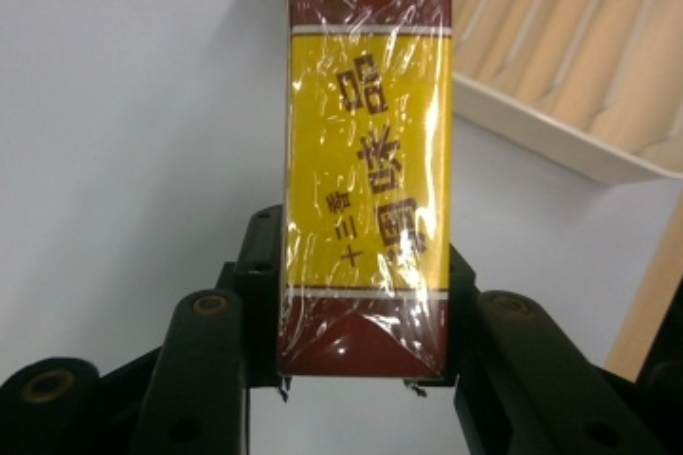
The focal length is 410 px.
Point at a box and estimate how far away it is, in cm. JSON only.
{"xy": [367, 179], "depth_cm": 7.4}
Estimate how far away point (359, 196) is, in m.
0.07
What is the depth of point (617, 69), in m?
0.24
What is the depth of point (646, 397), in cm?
6.3
